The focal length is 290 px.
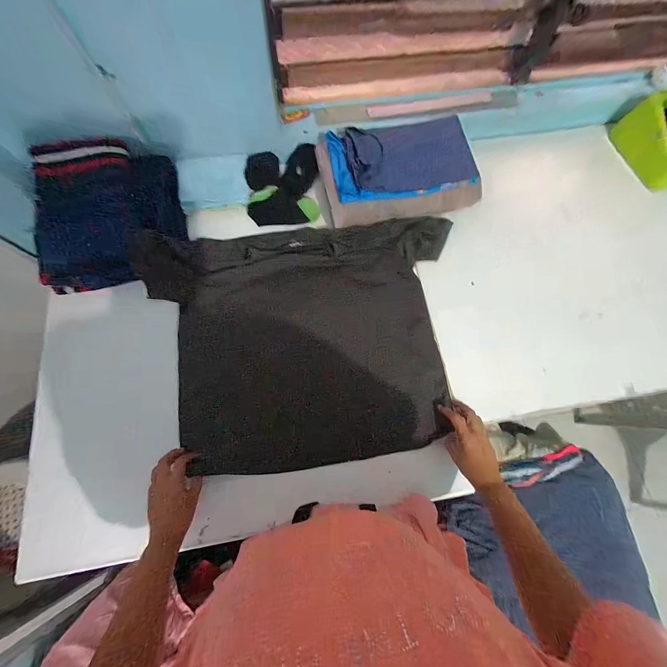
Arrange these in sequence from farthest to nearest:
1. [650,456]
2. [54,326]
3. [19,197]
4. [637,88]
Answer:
[650,456]
[637,88]
[19,197]
[54,326]

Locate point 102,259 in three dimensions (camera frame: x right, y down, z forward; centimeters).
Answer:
(-50.3, -16.2, 63.4)

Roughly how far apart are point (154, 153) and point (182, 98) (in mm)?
125

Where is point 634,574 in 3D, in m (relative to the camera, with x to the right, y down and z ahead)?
(0.699, 0.559, 0.676)

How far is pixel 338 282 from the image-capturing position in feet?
2.134

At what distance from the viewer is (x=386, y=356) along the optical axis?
0.608 meters

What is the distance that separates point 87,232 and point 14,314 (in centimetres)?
63.8

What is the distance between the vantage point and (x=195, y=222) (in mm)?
660

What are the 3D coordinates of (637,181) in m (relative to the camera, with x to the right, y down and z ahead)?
(0.791, -0.396, 0.756)

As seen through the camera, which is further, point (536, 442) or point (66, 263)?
point (536, 442)

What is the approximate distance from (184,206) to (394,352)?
573 mm

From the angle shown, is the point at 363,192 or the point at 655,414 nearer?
the point at 363,192

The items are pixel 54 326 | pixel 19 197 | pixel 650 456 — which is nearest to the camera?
pixel 54 326

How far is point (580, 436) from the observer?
1223 millimetres

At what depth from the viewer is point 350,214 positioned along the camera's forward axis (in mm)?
620

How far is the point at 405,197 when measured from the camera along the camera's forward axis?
627 mm

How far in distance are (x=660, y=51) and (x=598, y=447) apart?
1.296 meters

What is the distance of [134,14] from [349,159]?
0.441 meters

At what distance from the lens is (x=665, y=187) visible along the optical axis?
709 mm

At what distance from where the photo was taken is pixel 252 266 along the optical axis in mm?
645

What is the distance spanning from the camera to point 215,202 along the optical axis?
679 mm

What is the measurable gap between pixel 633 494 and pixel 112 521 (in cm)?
175.4

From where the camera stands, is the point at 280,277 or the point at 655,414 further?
the point at 655,414
